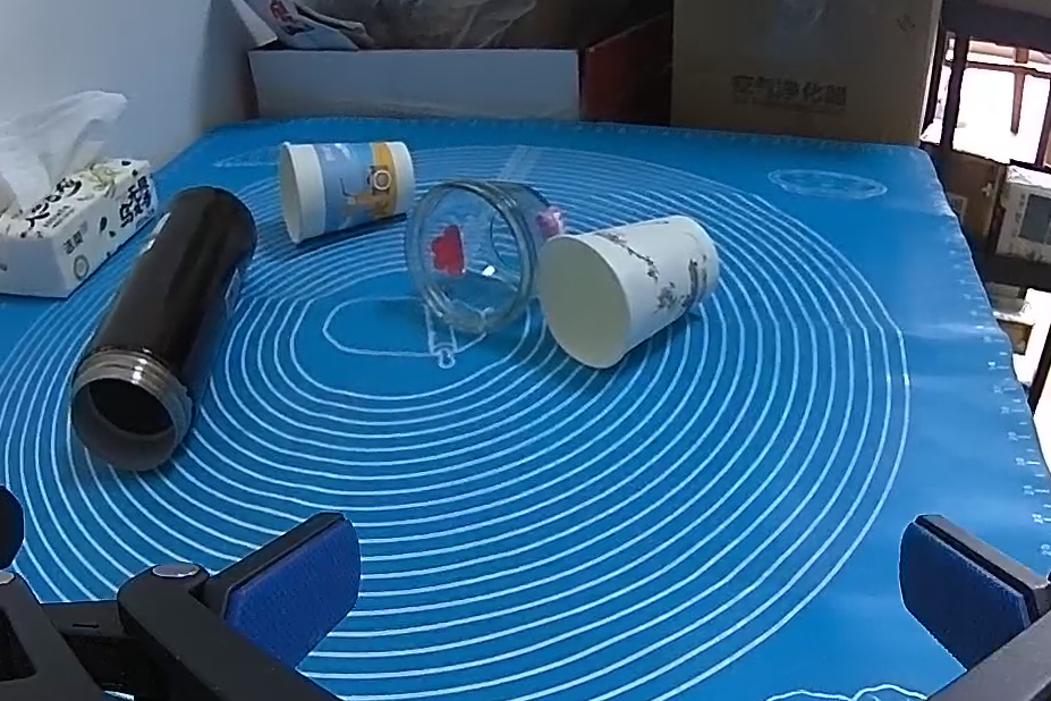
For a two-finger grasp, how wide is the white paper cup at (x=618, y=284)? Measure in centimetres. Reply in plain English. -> The physical width of the white paper cup at (x=618, y=284) comes out to 6 cm.
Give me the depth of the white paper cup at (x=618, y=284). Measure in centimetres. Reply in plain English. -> The white paper cup at (x=618, y=284) is at a depth of 40 cm.
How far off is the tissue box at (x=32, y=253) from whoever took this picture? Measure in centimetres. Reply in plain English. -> Relative to the camera, the tissue box at (x=32, y=253) sits at a depth of 47 cm.
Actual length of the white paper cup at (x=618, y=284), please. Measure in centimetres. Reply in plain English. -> The estimated length of the white paper cup at (x=618, y=284) is 10 cm.
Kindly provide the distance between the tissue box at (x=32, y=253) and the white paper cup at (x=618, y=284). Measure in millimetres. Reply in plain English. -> The distance from the tissue box at (x=32, y=253) to the white paper cup at (x=618, y=284) is 418 mm.
